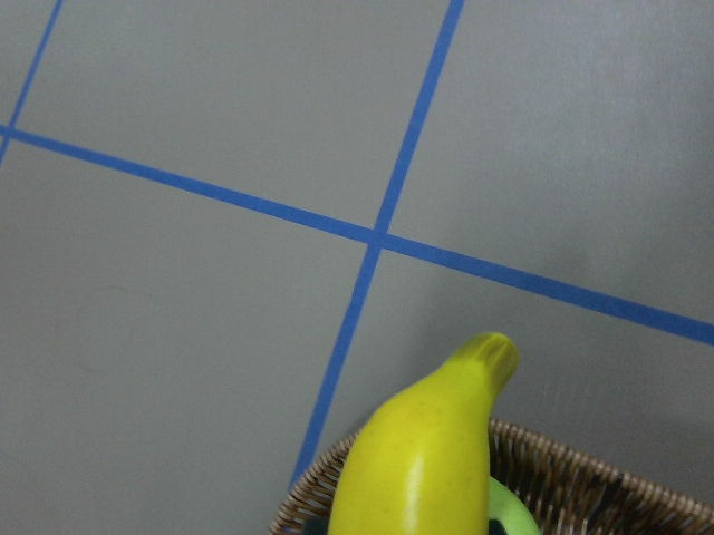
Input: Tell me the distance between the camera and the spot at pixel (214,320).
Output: 14.6 in.
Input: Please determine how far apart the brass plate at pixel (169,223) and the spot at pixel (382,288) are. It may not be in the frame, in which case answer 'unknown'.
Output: unknown
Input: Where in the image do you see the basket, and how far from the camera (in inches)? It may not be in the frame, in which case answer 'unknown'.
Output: (581,484), 9.5 in
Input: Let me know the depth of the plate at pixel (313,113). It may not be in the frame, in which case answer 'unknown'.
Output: unknown
